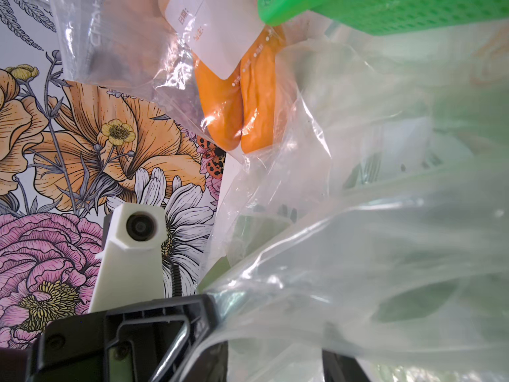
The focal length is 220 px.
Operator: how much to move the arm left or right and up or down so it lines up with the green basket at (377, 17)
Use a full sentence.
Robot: Lining the jaws up with the green basket requires a translation of 6.5 centimeters right and 12.6 centimeters up.
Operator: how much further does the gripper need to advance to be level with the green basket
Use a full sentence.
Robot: Depth-wise, along the approach, the green basket lies in front of the fingers by 11.6 centimeters.
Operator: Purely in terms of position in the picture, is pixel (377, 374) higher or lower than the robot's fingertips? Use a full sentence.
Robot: Pixel (377, 374) is lower in the picture.
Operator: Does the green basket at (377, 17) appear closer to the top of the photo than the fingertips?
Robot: Yes.
